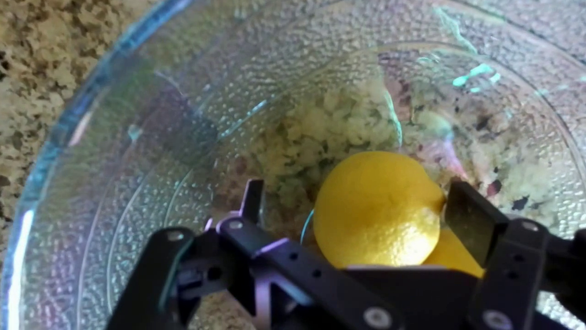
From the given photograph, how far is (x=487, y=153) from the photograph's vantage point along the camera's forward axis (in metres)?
0.21

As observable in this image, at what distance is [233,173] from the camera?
19.9 cm

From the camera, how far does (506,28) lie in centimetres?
14.6

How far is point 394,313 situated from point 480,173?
17.2cm

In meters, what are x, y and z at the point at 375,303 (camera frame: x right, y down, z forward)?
(0.017, 0.030, 0.072)

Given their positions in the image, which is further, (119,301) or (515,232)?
(515,232)

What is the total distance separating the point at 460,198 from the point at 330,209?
5.7cm

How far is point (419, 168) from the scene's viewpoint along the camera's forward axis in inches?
6.19

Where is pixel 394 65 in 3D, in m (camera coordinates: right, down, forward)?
(0.058, -0.059, 0.196)

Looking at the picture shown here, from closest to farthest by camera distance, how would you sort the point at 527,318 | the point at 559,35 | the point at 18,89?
the point at 527,318
the point at 559,35
the point at 18,89

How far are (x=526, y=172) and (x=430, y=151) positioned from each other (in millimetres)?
65

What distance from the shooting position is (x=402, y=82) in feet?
0.65

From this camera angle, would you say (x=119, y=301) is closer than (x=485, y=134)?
Yes

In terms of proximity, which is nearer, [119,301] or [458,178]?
[119,301]

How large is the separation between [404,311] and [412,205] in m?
0.07

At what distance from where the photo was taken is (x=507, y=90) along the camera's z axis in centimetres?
19.1

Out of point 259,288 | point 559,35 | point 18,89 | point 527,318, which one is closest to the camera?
point 527,318

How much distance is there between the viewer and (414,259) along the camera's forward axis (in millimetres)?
149

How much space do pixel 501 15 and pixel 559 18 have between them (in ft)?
0.07

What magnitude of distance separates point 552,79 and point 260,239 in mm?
156

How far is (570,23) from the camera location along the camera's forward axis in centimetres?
13.3

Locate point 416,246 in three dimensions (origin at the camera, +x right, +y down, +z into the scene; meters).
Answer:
(0.053, 0.035, 0.147)

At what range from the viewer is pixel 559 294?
11.6 centimetres
